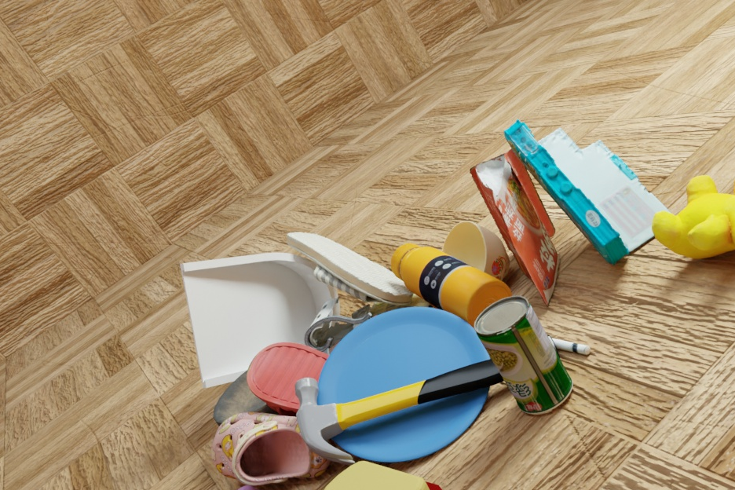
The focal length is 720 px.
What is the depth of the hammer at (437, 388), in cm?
86.2
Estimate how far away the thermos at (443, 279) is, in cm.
104.2
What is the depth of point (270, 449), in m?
0.885
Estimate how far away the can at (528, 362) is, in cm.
79.4
